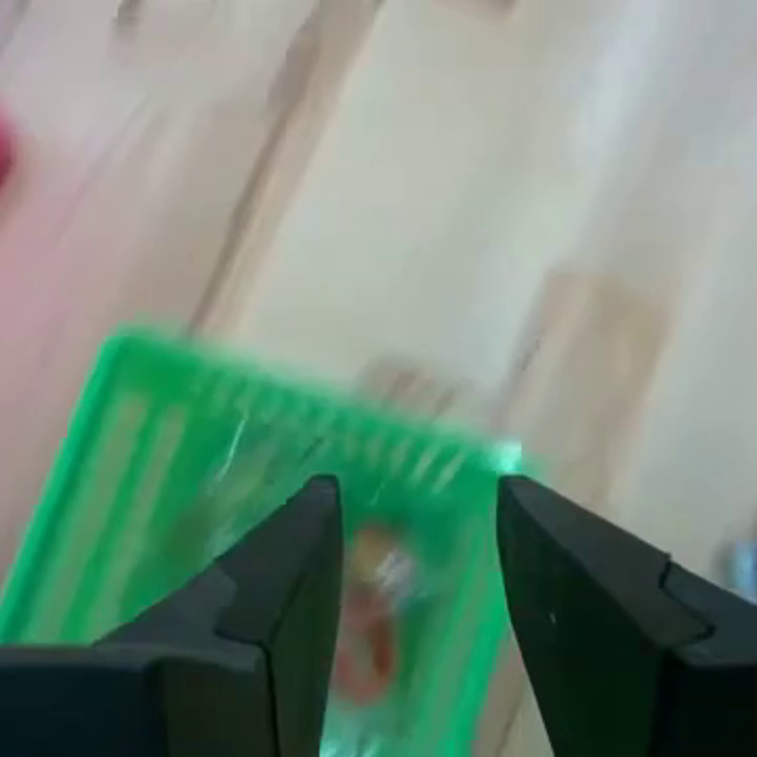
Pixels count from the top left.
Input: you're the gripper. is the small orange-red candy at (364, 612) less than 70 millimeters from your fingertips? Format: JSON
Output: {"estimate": false}
